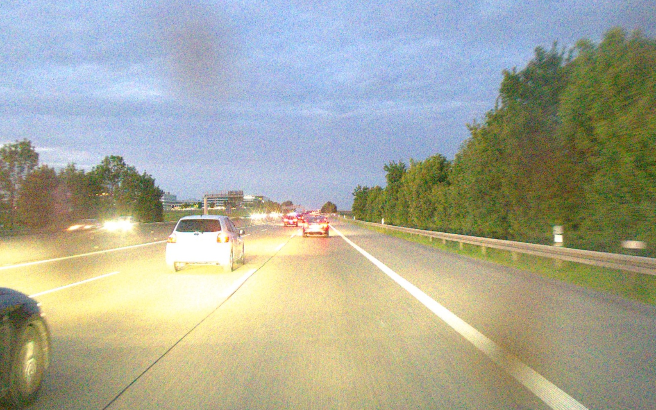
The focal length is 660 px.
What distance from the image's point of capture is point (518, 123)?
30032 millimetres

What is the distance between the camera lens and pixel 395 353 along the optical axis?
24.8ft

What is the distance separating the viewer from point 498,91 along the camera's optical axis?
30299 mm

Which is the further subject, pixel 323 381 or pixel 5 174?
pixel 5 174

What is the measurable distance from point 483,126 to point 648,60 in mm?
18659

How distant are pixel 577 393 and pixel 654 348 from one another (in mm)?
2490

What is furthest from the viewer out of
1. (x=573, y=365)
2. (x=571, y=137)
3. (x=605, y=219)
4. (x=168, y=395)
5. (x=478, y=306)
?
(x=571, y=137)

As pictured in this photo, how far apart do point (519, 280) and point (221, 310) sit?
825 centimetres

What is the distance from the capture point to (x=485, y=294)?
1319 cm

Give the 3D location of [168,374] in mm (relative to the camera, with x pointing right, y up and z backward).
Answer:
(-1558, -1579, -6455)

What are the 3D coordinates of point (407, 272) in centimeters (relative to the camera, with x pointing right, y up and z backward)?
(223, -179, -1838)

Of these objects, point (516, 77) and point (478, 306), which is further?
point (516, 77)

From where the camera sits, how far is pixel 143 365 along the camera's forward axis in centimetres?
682

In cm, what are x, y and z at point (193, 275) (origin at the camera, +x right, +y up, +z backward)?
(-349, -175, -1723)

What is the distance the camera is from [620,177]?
20447 mm

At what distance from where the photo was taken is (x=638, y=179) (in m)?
19.5

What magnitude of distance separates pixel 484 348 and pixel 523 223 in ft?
70.5

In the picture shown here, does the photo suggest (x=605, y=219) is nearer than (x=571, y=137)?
Yes

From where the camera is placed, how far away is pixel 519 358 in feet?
23.5

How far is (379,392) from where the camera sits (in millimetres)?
5903

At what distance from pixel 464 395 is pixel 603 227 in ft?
58.3

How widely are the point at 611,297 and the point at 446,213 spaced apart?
115ft

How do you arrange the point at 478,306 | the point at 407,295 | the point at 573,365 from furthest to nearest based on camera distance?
the point at 407,295, the point at 478,306, the point at 573,365
